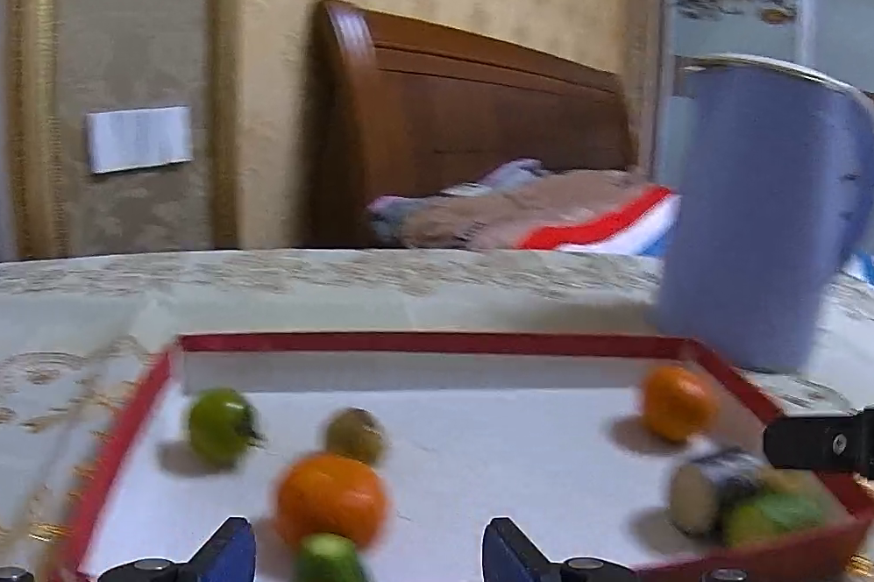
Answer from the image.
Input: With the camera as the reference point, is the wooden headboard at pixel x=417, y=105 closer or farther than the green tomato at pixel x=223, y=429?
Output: farther
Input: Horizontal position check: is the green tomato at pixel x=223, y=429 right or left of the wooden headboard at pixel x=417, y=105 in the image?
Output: left
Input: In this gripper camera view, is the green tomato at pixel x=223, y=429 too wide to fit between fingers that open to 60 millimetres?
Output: Nope.
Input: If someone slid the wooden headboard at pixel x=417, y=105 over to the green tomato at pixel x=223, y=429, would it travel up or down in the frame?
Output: down
